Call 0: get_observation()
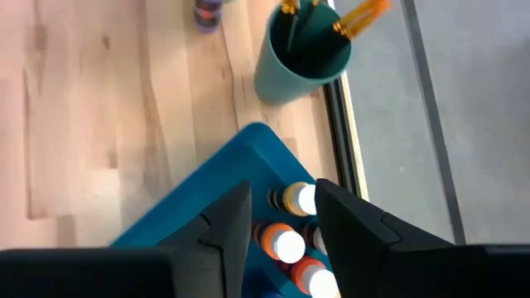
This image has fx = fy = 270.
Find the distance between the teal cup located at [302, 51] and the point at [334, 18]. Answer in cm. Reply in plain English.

Best guess: 4.8 centimetres.

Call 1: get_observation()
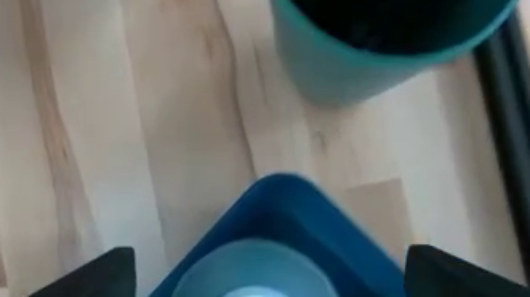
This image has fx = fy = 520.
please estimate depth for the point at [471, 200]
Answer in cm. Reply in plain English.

28.3 centimetres.

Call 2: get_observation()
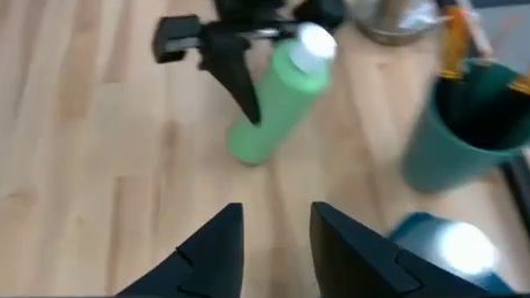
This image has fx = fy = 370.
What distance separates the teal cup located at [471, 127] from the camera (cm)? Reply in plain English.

I'd estimate 33.6 centimetres.

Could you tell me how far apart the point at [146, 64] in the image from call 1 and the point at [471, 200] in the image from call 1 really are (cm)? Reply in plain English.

It comes to 19.0 centimetres.

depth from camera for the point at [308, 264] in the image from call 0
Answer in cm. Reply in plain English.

The point at [308, 264] in the image from call 0 sits about 26.3 centimetres away.

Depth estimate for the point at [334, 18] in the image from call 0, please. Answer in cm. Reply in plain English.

The depth is 26.5 centimetres.

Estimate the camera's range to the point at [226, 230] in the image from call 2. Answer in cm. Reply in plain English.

8.5 centimetres.

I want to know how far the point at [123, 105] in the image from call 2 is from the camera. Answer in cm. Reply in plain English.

Depth: 44.6 centimetres.

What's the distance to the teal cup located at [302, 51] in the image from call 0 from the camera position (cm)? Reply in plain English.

Estimated at 29.9 centimetres.

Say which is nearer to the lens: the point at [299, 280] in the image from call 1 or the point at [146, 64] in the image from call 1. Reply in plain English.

The point at [299, 280] in the image from call 1.

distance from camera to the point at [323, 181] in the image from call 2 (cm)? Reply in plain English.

39.4 centimetres or so.

